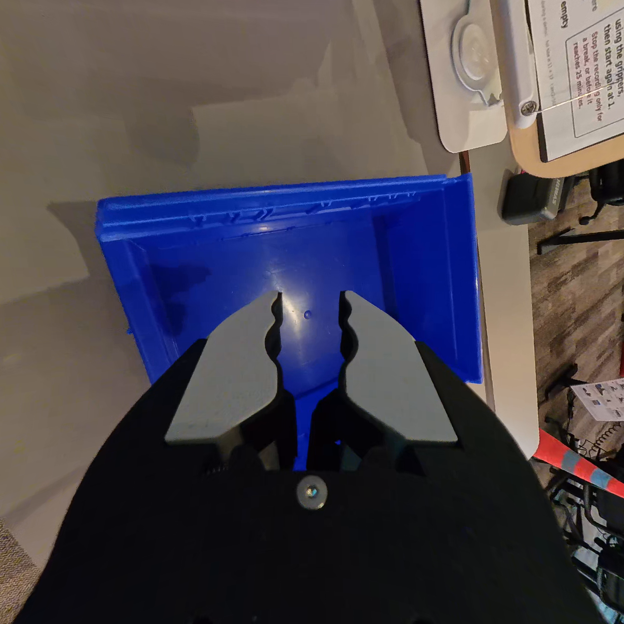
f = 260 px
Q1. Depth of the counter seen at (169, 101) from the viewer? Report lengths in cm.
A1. about 20.9 cm

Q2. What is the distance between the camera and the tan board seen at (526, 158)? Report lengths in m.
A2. about 0.280 m

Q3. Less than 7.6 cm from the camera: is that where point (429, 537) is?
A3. yep

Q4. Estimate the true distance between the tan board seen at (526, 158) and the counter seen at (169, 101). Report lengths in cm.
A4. about 35.1 cm

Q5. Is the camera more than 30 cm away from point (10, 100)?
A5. nope

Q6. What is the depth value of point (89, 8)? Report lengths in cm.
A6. about 18.2 cm

